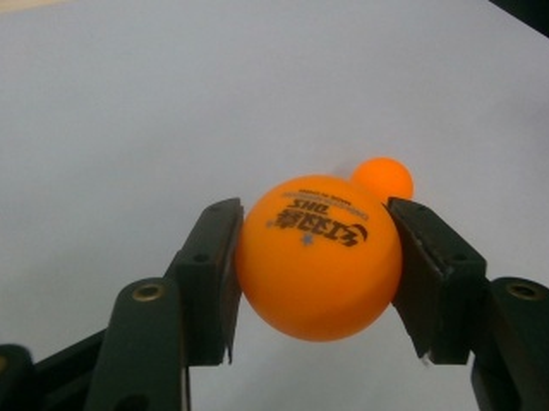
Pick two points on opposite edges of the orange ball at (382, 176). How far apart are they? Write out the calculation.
Real span ≈ 3.4 cm
Edges: (362, 163), (410, 195)
Apparent span = √((410 − 362)² + (195 − 163)²) = 58 px
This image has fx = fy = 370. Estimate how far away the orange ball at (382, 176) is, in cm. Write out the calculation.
Distance = focal length × real span / apparent span = 370 × 3.4 / 58 = 21.7 cm
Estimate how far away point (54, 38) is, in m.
0.278
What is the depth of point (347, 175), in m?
0.260
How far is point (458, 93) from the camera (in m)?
0.342
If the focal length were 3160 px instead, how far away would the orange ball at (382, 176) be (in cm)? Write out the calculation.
Distance = focal length × real span / apparent span = 3160 × 3.4 / 58 = 185.2 cm
